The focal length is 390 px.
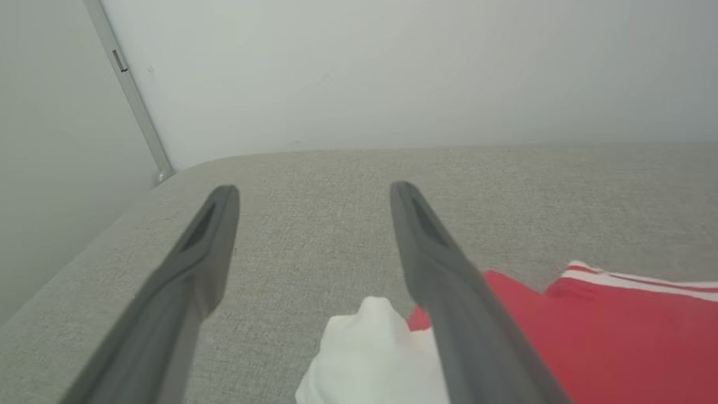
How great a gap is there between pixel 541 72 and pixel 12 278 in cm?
72.1

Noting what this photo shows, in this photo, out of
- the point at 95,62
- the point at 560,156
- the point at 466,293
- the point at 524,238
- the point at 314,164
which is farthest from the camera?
the point at 95,62

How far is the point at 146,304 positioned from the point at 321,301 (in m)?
0.183

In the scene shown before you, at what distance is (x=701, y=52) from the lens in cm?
45.0

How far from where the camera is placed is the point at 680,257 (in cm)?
23.6

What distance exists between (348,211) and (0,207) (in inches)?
17.33

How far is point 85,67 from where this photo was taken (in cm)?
52.6

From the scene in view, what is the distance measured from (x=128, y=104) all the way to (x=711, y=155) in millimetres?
753

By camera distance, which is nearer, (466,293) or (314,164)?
(466,293)

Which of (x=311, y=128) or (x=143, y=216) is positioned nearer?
(x=143, y=216)

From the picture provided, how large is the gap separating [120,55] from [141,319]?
67.9 centimetres

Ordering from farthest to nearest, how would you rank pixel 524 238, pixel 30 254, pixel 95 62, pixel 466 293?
pixel 95 62
pixel 30 254
pixel 524 238
pixel 466 293

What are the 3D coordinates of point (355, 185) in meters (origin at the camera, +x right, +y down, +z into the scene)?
(-0.004, -0.015, 0.357)

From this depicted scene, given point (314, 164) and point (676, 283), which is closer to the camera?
point (676, 283)

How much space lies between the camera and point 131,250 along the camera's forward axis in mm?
328

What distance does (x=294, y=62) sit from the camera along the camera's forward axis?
1.807ft

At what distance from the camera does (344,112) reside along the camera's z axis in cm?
58.4

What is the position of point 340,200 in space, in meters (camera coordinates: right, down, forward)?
(-0.016, -0.001, 0.337)

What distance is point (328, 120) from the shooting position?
23.52 inches

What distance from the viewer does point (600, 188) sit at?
305 millimetres

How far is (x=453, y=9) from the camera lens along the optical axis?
0.474m

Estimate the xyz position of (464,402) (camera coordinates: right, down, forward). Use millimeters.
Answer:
(17, 32, 65)

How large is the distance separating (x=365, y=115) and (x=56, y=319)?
44.4 cm
